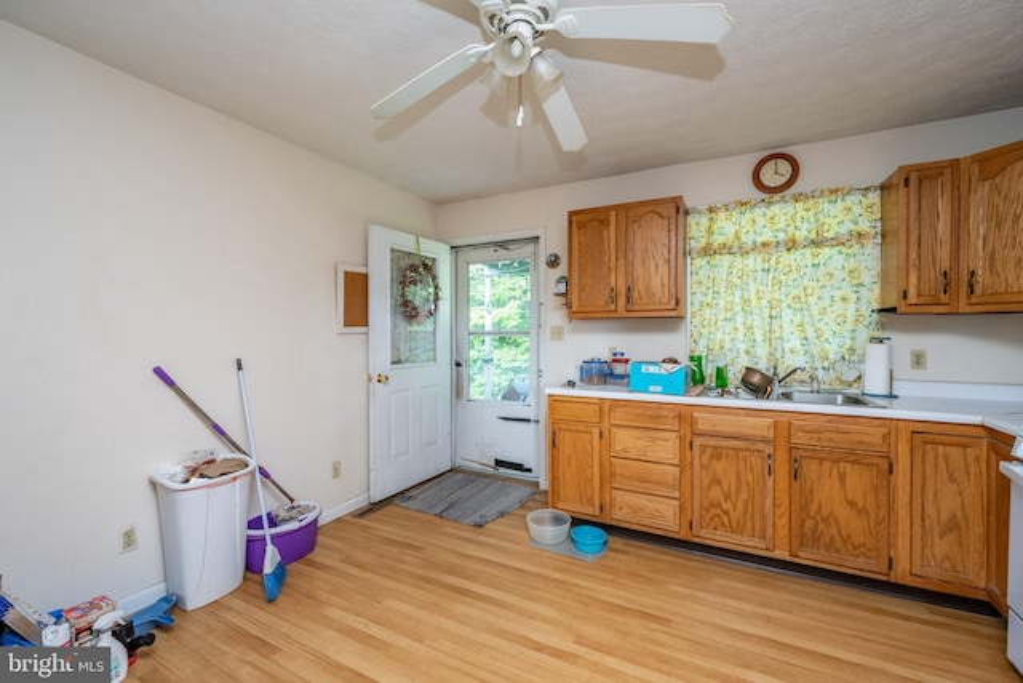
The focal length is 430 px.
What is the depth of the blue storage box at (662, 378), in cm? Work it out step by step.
Opposite edges: (628, 375), (688, 380)
True size: about 36.2 cm
Apparent size = sqrt((688 - 628)^2 + (380 - 375)^2) = 60 px
Depth = focal length * true size / apparent size = 430 * 36.2 / 60 = 259.4 cm
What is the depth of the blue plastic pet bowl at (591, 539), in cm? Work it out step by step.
Opposite edges: (570, 537), (608, 537)
True size: about 22.3 cm
Apparent size = 608 - 570 = 38 px
Depth = focal length * true size / apparent size = 430 * 22.3 / 38 = 252.3 cm
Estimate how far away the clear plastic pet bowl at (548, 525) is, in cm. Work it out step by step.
Opposite edges: (526, 525), (571, 525)
True size: about 27.7 cm
Apparent size = 571 - 526 = 45 px
Depth = focal length * true size / apparent size = 430 * 27.7 / 45 = 264.7 cm
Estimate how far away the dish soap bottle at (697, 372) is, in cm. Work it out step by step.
Opposite edges: (696, 354), (698, 385)
True size: about 21.1 cm
Apparent size = sqrt((698 - 696)^2 + (385 - 354)^2) = 31 px
Depth = focal length * true size / apparent size = 430 * 21.1 / 31 = 292.7 cm
